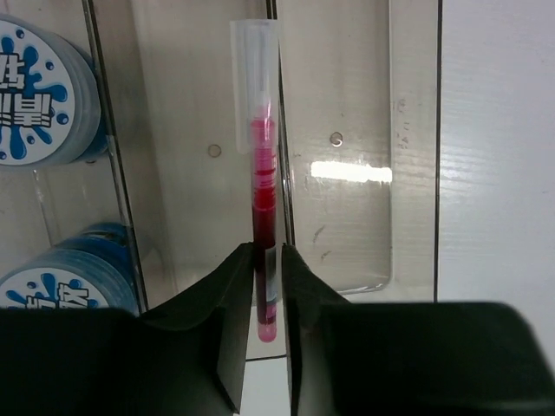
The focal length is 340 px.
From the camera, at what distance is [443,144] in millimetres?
228

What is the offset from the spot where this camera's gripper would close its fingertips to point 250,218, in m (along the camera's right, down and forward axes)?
(-0.014, -0.011, 0.081)

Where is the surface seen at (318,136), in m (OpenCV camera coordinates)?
(0.025, -0.047, 0.221)

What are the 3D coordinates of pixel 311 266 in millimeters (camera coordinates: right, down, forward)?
(22, 41, 241)

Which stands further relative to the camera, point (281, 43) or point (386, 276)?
point (386, 276)

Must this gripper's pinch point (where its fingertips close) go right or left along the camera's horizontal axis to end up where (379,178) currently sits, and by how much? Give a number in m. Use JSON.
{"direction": "right", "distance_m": 0.074}

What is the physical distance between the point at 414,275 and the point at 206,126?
7.05 inches

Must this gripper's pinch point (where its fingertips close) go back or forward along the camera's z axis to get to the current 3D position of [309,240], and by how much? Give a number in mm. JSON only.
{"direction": "forward", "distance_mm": 87}

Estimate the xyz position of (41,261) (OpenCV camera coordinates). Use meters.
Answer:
(-0.114, 0.025, 0.161)

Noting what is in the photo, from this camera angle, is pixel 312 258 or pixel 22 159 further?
pixel 312 258

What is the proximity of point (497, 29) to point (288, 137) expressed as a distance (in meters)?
0.150

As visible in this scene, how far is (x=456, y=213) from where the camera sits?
24.0 centimetres

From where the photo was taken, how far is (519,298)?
25.9cm

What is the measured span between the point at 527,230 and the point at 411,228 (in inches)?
3.50

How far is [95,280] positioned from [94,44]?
4.23 inches

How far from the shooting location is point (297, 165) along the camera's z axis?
225 millimetres

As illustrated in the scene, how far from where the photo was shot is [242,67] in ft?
0.379

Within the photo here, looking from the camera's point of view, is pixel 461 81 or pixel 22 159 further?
pixel 461 81

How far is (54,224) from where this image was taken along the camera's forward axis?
0.222 meters

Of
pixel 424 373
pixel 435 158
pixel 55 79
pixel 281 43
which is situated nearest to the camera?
pixel 424 373

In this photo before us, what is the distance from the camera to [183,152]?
0.217 metres

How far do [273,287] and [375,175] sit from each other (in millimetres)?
118

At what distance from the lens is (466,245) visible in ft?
0.807

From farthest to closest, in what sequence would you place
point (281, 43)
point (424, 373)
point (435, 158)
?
point (435, 158) > point (281, 43) > point (424, 373)

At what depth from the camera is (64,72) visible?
13.9 centimetres

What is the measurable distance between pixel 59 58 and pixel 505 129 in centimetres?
26.0

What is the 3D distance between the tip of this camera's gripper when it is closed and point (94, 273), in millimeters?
85
